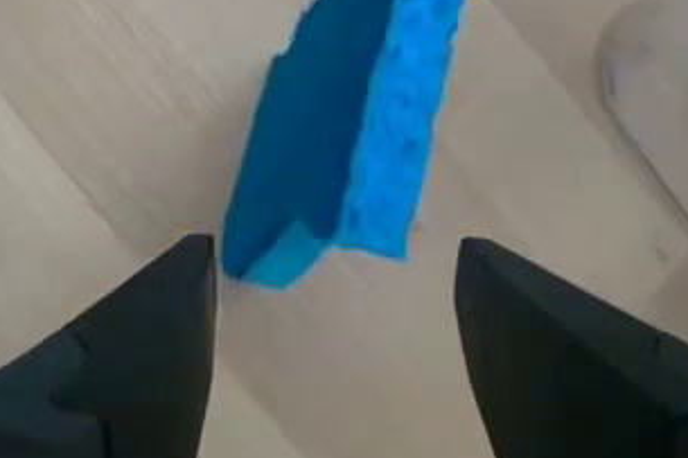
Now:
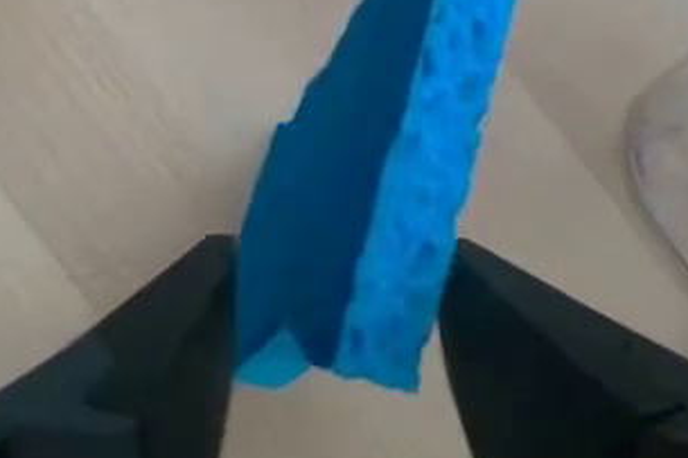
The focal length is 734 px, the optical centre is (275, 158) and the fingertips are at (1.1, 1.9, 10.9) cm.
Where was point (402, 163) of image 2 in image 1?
[386, 72]
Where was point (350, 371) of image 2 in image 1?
[349, 242]
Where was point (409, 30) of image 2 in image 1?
out of view
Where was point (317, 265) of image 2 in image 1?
[317, 163]
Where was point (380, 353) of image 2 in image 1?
[374, 227]
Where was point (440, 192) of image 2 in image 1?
[419, 95]
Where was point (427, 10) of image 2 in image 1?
out of view
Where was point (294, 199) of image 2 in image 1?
[286, 109]
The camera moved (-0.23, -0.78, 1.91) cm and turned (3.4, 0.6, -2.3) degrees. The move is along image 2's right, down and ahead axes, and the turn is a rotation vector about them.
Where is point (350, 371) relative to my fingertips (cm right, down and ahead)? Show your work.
Same point in image 1: (349, 242)
Lens distortion: small
With the camera's turn undone = (349, 242) rotated by (-3.4, -0.6, 2.3) degrees = (338, 289)
Parallax in y = 289 - 371 = -82 px
Pixels from centre = 289 - 158 = 131 px
Depth = (focal length * move down - pixels from centre * move ahead) / parallax = (734 * (-0.78) - 131 * 1.91) / (-82) = (-572.52 - 250.21) / (-82) = -822.73 / (-82) = 10.0 cm
Right of the camera = (x - centre x) * depth / focal length = (350 - 275) * 10.0 / 734 = 1.0 cm
Down from the camera = (y - centre y) * depth / focal length = (371 - 158) * 10.0 / 734 = 2.9 cm
Offset = (right, down, depth) - fingertips = (1.0, 2.9, 10.0) - (1.1, 1.9, 10.9) = (-0.1, 1.0, -0.9) cm
Between the fingers? yes
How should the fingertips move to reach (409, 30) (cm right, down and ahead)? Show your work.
Same point in image 1: out of view, so can't triangulate
Depth: about 10.7 cm
Right of the camera = (x - centre x) * depth / focal length = (409 - 275) * 10.7 / 734 = 2.0 cm
Down from the camera = (y - centre y) * depth / focal length = (30 - 158) * 10.7 / 734 = -1.9 cm
Offset = (right, down, depth) - fingertips = (2.0, -1.9, 10.7) - (1.1, 1.9, 10.9) = (0.9, -3.8, -0.2) cm
Between the fingers? no
